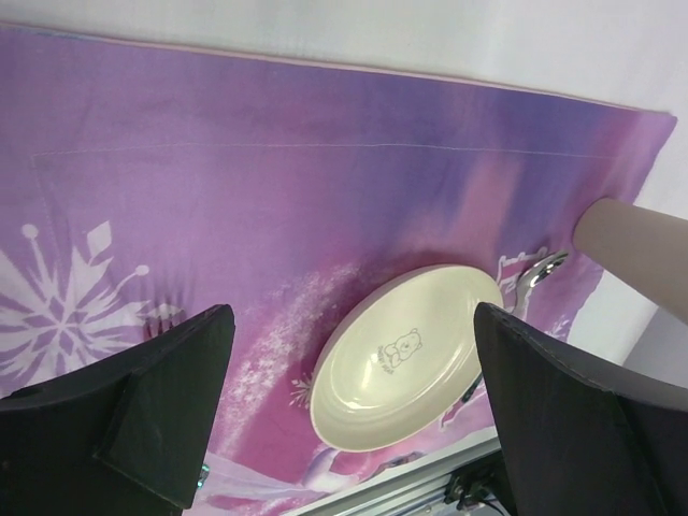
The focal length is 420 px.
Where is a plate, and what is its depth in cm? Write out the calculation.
Pixel: (398, 362)
Edges: (321, 438), (485, 274)
Span in pixels = sqrt((485 - 321)^2 + (438 - 274)^2) = 232 px
Actual span: about 19.3 cm
Depth = focal length * actual span / span in pixels = 420 * 19.3 / 232 = 34.9 cm
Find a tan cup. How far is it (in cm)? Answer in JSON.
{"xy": [636, 242], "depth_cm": 37.6}
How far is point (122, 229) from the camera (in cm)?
21.5
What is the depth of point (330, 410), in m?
0.355
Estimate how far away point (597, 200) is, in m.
0.419
